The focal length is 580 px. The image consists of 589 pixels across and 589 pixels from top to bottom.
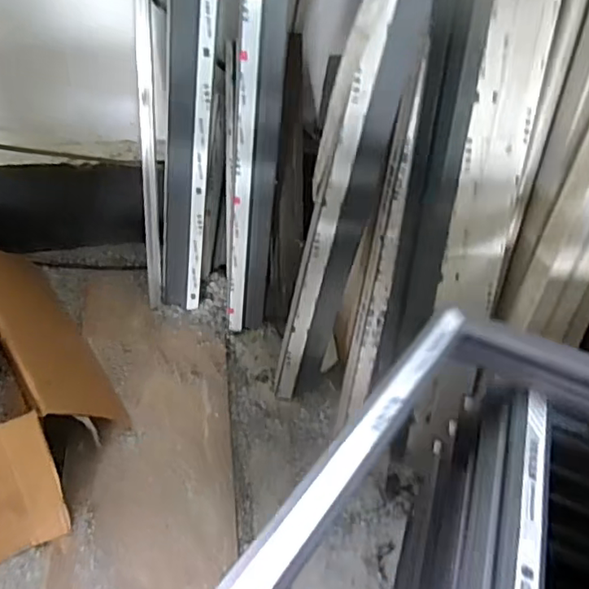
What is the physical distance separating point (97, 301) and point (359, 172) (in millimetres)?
840

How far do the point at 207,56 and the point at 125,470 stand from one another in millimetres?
931

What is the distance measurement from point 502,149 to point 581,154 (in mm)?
141

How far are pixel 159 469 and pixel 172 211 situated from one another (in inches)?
23.97

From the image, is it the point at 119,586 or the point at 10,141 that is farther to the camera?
the point at 10,141

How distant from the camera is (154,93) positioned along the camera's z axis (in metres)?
1.32

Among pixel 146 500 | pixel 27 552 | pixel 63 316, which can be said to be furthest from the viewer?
pixel 63 316

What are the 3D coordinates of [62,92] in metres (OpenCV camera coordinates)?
(-0.677, -0.590, 1.585)

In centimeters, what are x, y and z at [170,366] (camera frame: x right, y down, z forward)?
(-32.7, 18.4, 151.3)

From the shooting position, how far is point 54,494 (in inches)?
46.55

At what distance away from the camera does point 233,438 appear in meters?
1.42

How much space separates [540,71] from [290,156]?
0.64 metres

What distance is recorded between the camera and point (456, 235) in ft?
3.71

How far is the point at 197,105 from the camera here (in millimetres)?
1239

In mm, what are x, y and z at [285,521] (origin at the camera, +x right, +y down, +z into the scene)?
(-11, 214, 583)

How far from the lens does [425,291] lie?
1.16 m

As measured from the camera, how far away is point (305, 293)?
4.284 ft

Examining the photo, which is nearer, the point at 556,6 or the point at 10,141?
the point at 556,6

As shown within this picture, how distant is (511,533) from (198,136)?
951 mm

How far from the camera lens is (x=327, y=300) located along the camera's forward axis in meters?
1.33

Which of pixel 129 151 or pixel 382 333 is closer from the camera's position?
pixel 382 333

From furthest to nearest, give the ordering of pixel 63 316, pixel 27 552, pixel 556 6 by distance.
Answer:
pixel 63 316 → pixel 27 552 → pixel 556 6

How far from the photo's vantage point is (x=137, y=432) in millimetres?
1383
